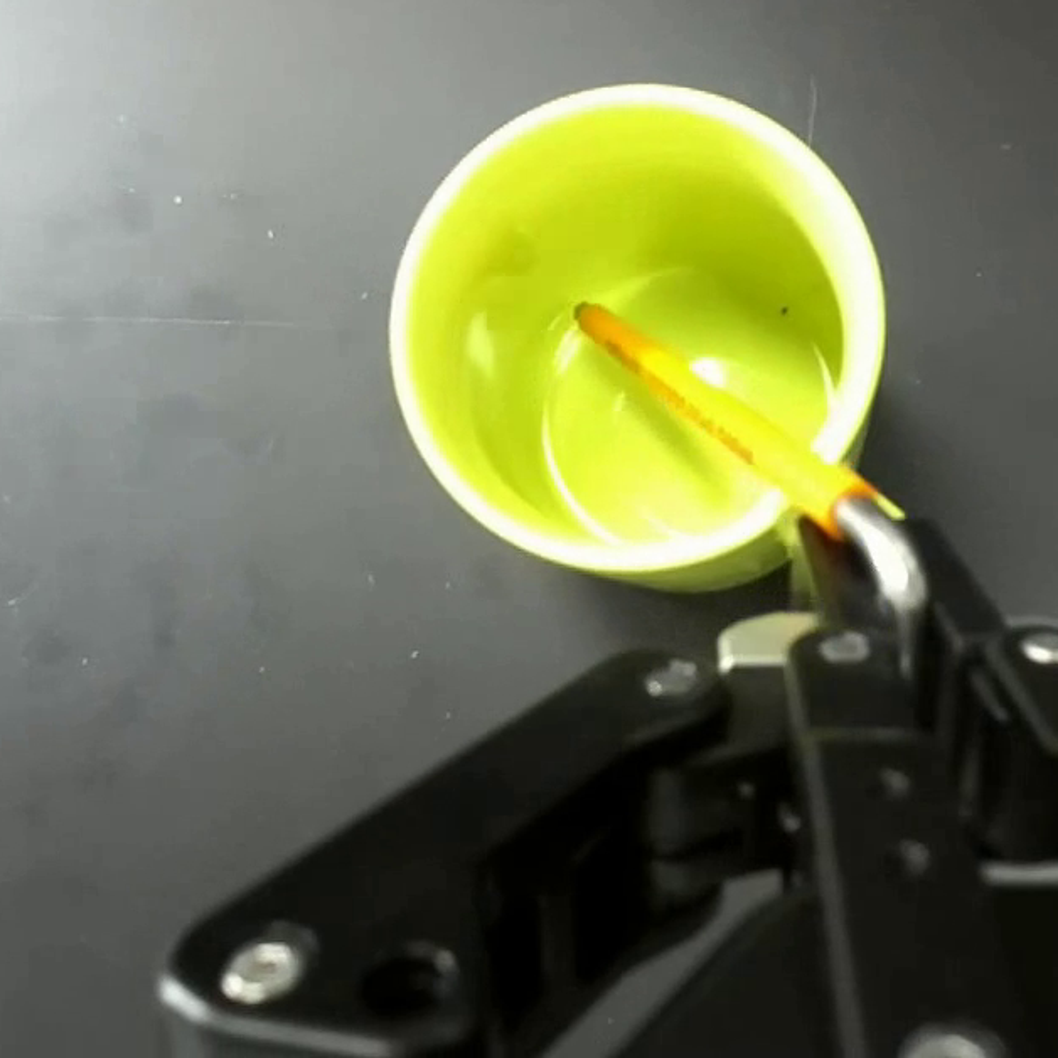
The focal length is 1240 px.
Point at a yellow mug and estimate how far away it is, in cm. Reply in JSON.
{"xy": [651, 165], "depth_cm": 23.9}
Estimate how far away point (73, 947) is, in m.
0.31
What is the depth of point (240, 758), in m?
0.31
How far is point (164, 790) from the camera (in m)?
0.31
